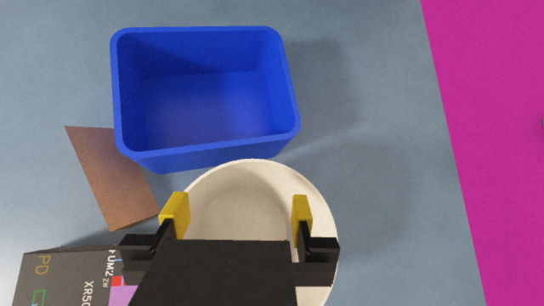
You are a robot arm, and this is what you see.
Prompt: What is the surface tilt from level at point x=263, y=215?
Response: 0°

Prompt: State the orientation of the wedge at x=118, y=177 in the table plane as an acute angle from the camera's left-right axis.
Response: 61°

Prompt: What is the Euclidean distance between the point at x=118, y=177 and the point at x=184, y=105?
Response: 12 centimeters

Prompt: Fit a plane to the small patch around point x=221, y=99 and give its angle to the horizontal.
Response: 0°

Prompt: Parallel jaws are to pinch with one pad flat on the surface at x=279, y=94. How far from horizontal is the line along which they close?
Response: 0°

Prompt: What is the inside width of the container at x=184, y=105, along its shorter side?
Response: 13 centimeters

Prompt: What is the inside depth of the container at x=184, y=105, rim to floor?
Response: 8 centimeters

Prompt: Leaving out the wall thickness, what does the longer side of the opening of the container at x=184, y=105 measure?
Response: 17 centimeters

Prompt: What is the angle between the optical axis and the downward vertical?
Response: 18°

